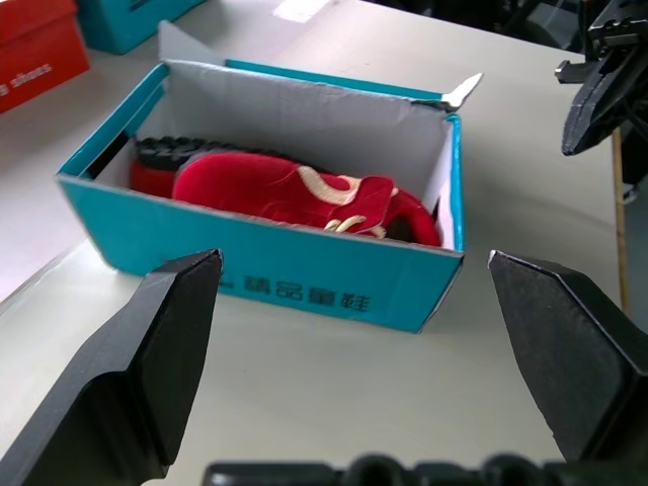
I'd like the distance from the camera to the box at column 305, row 273. (Unit: cm)
23.0 cm
